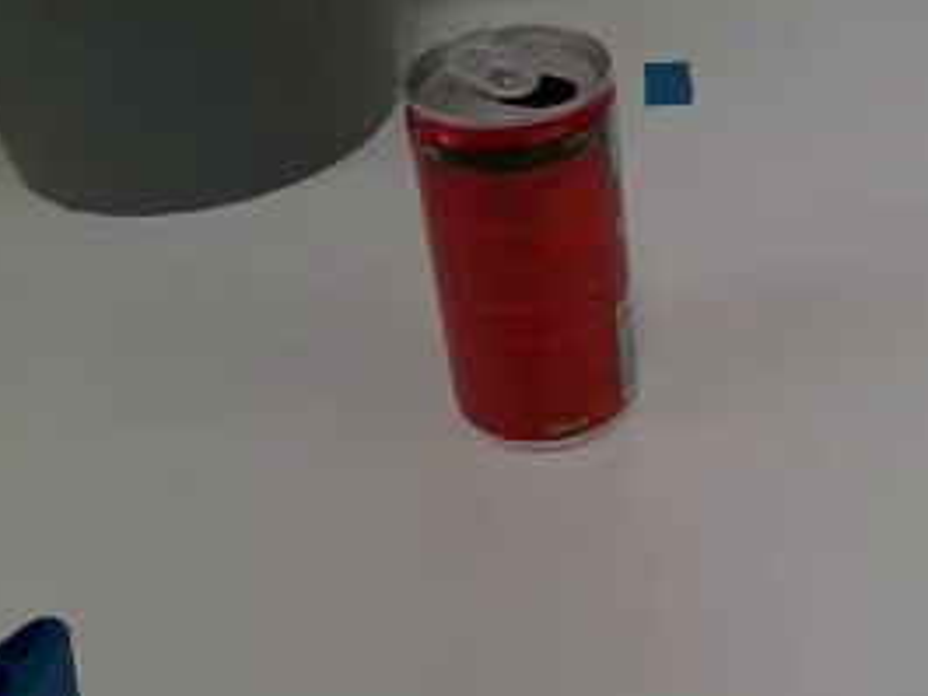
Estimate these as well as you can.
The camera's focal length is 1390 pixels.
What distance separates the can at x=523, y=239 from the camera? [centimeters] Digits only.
33.2

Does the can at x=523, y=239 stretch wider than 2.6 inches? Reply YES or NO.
NO

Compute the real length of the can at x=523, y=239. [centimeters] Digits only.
10.8

